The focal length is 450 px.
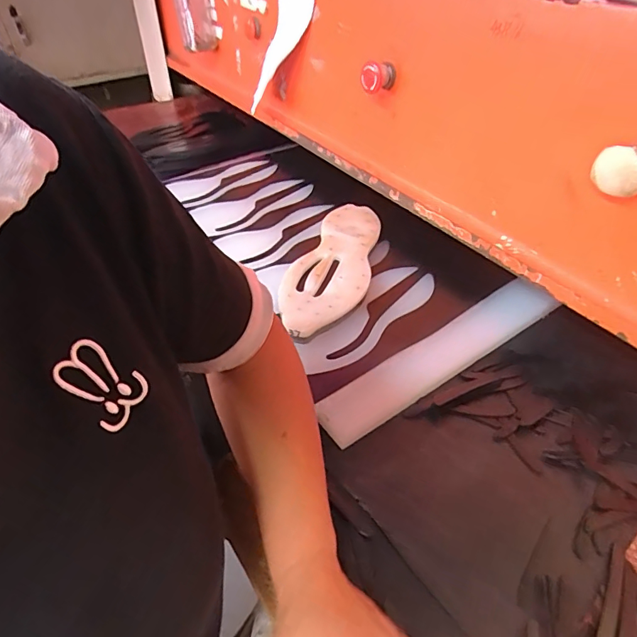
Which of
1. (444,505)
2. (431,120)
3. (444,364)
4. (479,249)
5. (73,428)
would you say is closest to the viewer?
(73,428)

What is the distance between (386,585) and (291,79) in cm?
78.5

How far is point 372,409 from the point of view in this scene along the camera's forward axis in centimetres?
47.0

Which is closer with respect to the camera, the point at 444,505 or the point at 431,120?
the point at 444,505

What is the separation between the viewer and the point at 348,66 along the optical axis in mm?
682

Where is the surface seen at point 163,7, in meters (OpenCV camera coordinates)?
(-0.386, -0.771, 1.120)

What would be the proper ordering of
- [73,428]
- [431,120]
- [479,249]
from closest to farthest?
[73,428]
[479,249]
[431,120]

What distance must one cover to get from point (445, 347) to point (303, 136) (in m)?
0.488

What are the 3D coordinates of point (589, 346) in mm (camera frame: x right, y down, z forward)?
(326, 34, 542)

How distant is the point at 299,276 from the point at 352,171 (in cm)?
26.4

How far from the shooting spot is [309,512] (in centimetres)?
32.5

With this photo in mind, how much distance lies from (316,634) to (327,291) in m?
0.348

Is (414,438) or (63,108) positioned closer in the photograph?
(63,108)

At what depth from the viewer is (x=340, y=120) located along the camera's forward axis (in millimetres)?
757

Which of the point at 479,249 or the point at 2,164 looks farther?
the point at 479,249

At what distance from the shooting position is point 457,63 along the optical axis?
0.534 m

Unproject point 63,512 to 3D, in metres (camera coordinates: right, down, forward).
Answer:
(-0.101, 0.077, 0.180)

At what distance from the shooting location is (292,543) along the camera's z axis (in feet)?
1.028

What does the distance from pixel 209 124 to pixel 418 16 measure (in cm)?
72.7

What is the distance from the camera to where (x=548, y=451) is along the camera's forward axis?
1.456 feet

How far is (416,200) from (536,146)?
0.169 metres

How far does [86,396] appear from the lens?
193 mm

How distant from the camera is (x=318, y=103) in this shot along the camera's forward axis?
2.560 feet
